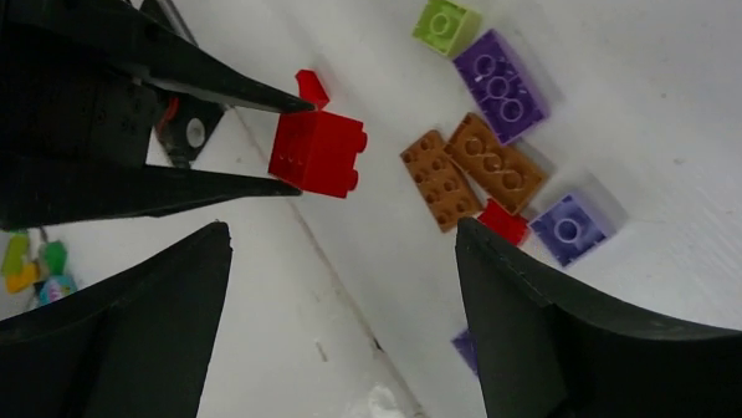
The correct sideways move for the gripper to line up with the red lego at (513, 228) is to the right.
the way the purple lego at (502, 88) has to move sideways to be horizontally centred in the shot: left.
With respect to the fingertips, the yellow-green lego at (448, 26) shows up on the right side of the frame.
